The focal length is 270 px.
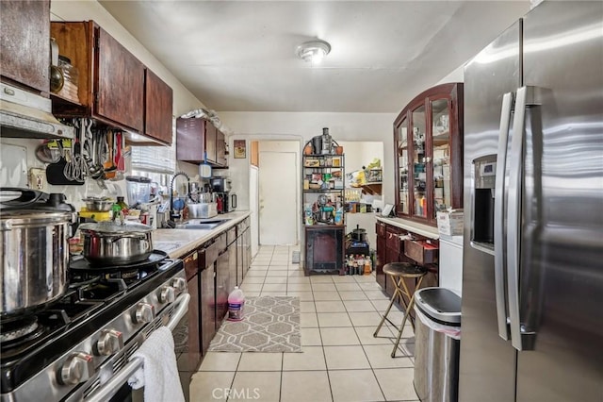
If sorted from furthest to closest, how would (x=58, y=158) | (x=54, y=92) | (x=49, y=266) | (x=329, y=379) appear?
(x=329, y=379), (x=58, y=158), (x=54, y=92), (x=49, y=266)

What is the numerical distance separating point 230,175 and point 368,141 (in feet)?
8.12

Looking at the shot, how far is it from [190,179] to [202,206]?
0.60m

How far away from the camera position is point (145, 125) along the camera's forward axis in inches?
75.2

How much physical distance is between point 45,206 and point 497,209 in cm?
144

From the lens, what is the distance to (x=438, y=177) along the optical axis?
112 inches

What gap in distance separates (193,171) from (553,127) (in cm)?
387

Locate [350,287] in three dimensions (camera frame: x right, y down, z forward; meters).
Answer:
(0.66, 1.17, 3.72)

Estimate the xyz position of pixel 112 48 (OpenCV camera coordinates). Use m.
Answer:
(-1.07, -0.86, 1.56)

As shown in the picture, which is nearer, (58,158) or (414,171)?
(58,158)

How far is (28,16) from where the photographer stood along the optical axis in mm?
984

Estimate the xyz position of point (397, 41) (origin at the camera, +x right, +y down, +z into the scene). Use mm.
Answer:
(864, -1443, 2480)

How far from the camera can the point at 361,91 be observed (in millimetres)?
3742

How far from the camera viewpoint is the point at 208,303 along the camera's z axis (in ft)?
6.86

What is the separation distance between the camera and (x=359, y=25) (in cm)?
223

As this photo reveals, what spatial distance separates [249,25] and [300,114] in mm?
2486

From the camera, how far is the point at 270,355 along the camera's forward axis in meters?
2.15

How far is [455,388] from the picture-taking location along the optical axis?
145 centimetres

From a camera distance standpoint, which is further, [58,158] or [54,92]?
[58,158]

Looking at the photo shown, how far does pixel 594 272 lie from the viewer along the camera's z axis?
2.26ft

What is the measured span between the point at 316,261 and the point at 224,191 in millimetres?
1781

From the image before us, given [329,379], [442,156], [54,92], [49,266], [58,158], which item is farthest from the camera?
[442,156]

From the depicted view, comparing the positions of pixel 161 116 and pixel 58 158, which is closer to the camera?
pixel 58 158
